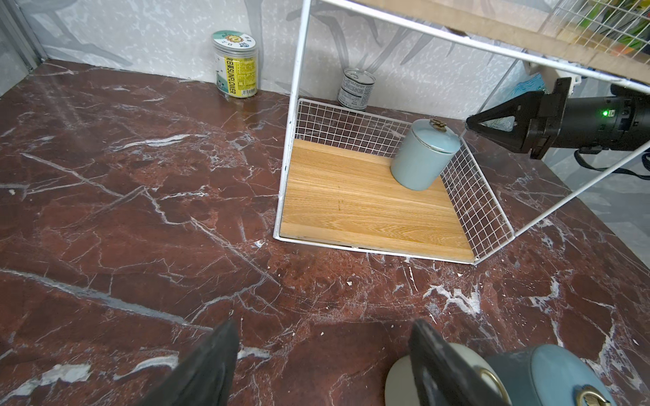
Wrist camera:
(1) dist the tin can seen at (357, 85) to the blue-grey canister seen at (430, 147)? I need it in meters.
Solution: ~0.239m
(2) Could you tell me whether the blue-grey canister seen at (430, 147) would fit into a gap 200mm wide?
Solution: yes
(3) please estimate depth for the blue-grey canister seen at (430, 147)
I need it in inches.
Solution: ~13.5in
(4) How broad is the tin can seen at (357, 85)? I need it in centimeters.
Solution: ~6.7cm
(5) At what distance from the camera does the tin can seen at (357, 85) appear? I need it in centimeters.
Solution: ~49.8cm
